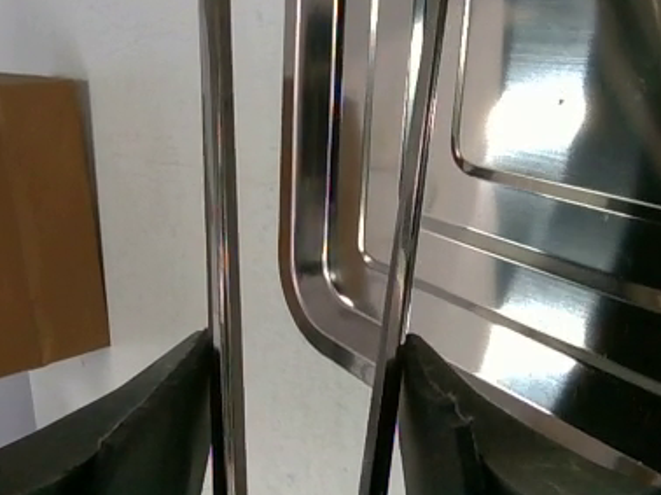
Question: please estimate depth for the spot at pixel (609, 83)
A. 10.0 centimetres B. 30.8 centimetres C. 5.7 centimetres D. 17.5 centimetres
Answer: D

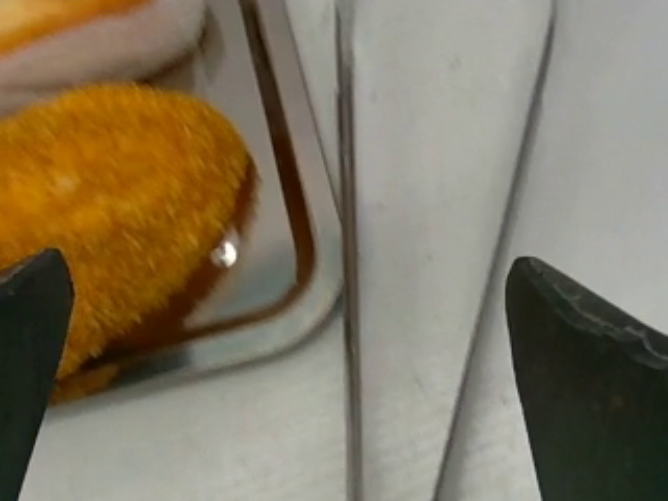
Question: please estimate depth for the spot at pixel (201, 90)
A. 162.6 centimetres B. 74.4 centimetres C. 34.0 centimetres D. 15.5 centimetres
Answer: C

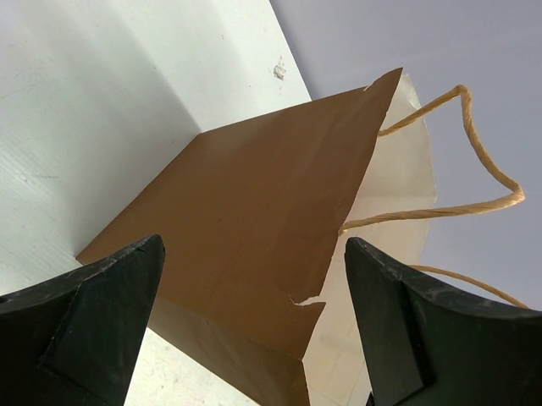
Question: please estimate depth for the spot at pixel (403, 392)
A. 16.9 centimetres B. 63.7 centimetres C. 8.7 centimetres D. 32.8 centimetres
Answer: C

